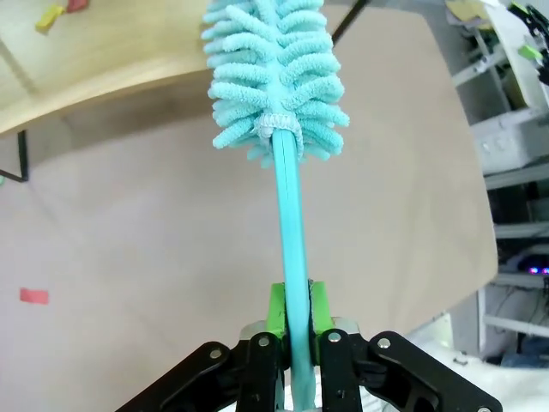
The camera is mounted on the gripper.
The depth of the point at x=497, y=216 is 59.9 in.
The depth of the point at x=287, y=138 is 4.8 in.
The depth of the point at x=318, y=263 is 17.6 in.
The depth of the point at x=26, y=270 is 13.1 in.
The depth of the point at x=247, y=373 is 3.4 in.
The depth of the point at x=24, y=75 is 8.3 in.
